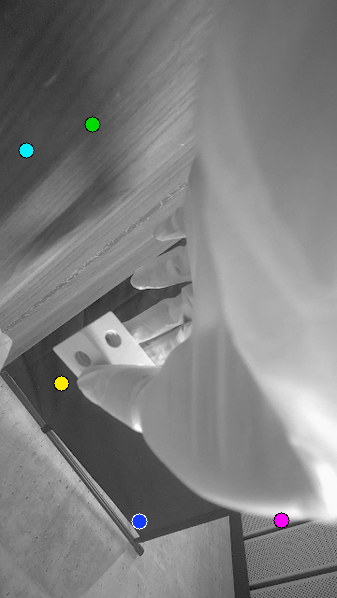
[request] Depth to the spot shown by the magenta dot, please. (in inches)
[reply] 45.6 inches
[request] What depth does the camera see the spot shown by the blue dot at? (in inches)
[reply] 30.2 inches
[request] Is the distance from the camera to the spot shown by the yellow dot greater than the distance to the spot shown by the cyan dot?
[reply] yes
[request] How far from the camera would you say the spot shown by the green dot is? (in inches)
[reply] 4.8 inches
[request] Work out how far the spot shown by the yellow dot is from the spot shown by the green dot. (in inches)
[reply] 29.4 inches
